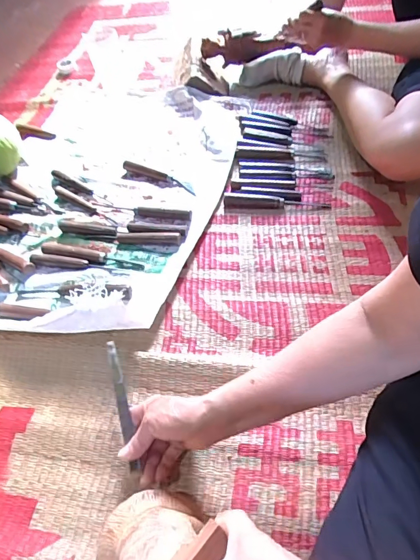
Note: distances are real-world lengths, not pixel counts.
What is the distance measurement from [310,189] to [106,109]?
1.615 feet

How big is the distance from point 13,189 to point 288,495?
2.303 feet

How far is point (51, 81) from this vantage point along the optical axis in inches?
37.84

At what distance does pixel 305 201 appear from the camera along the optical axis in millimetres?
701

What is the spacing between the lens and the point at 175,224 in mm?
694

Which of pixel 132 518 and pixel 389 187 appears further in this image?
pixel 389 187

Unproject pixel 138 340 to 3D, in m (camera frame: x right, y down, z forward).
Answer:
(-0.105, 0.089, 0.581)

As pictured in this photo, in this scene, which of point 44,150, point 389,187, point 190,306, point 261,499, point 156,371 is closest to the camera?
point 261,499

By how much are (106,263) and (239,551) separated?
483 mm

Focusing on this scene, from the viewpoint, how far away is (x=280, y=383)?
38.9cm

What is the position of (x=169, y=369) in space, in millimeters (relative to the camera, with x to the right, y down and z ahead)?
(-55, 121, 536)

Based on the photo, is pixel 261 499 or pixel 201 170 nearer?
pixel 261 499

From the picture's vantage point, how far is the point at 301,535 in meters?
0.43

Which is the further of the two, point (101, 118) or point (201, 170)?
point (101, 118)

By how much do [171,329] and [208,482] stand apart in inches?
8.30

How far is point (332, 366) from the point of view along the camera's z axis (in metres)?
0.37

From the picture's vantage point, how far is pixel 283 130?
0.80 meters

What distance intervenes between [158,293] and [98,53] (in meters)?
0.65

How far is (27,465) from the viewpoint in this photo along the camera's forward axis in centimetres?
49.2

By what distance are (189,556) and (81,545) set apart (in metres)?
0.23

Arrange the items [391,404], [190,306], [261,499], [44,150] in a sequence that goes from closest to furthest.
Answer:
1. [391,404]
2. [261,499]
3. [190,306]
4. [44,150]

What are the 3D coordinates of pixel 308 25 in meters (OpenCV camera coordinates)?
(0.191, -0.496, 0.770)

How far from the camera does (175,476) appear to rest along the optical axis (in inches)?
18.63
